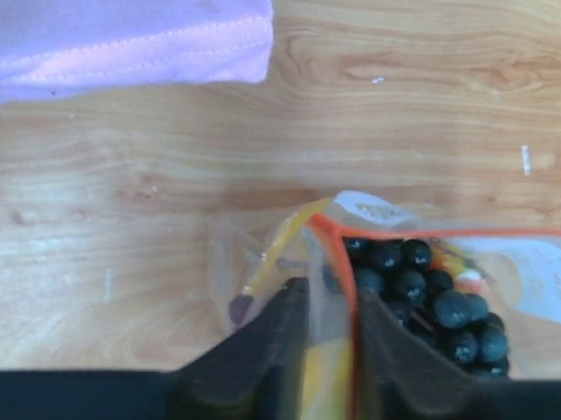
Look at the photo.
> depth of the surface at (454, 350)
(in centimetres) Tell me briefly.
I'd estimate 20.9 centimetres.
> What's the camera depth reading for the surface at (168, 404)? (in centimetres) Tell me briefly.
3.4 centimetres from the camera.
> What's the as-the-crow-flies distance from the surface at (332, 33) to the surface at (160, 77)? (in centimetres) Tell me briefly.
roughly 25.0 centimetres
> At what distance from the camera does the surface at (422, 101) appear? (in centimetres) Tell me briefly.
Roughly 37.9 centimetres.
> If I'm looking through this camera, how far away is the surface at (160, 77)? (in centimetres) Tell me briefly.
13.2 centimetres from the camera.
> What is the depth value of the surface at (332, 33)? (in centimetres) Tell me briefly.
Roughly 35.5 centimetres from the viewpoint.
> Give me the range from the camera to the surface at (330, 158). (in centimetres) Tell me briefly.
I'd estimate 36.3 centimetres.
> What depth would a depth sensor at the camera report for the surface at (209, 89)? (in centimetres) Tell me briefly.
Estimated at 33.6 centimetres.
